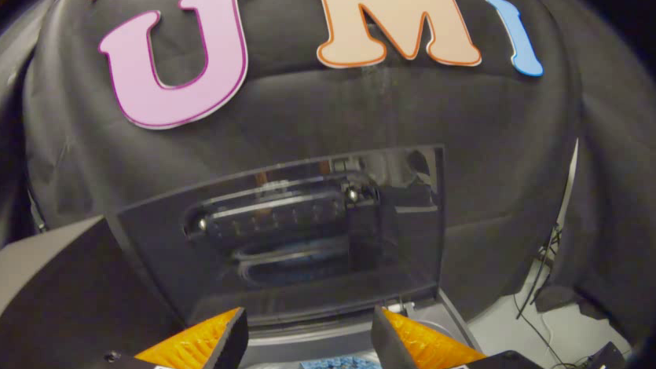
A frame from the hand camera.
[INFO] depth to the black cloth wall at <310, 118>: 39 cm
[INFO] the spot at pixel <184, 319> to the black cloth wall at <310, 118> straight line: 40 cm
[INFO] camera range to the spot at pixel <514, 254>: 58 cm
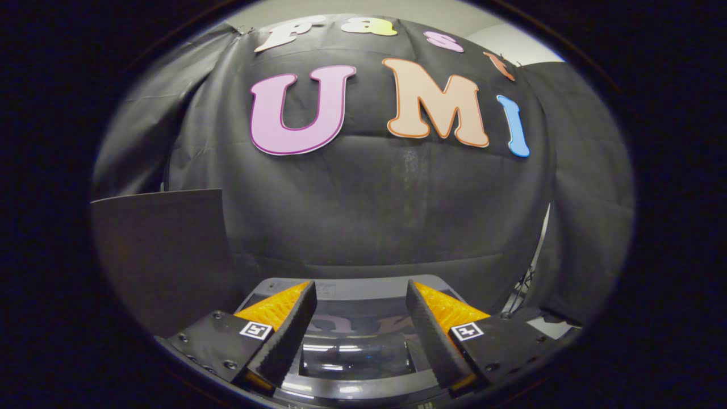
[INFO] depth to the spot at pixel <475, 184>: 45 cm
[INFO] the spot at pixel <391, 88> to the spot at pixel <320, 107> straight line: 19 cm
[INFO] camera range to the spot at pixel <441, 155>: 42 cm
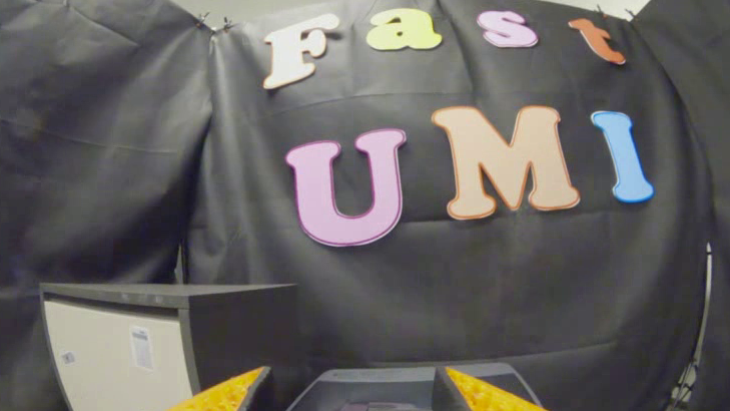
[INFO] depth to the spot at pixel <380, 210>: 64 cm
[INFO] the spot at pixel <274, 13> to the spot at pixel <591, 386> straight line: 144 cm
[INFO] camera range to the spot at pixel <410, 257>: 60 cm
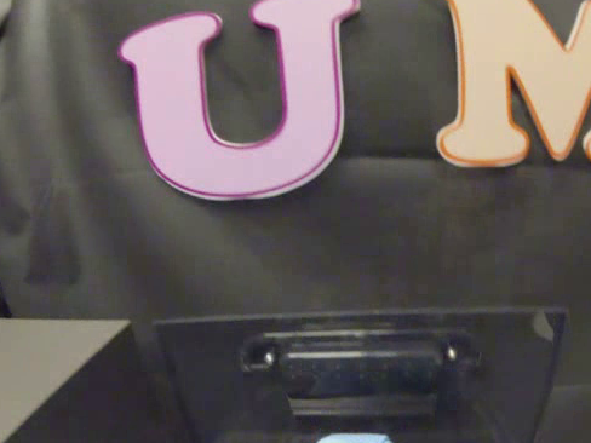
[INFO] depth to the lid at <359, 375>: 30 cm
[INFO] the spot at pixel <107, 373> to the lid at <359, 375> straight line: 21 cm
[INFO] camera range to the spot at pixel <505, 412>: 28 cm
